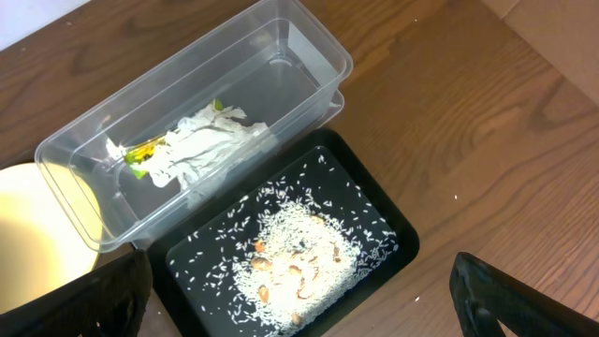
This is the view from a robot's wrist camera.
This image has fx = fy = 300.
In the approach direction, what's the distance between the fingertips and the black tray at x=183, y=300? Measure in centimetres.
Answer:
18.8 cm
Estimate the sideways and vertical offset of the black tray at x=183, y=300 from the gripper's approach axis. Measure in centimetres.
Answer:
Left by 13.5 cm, down by 22.2 cm
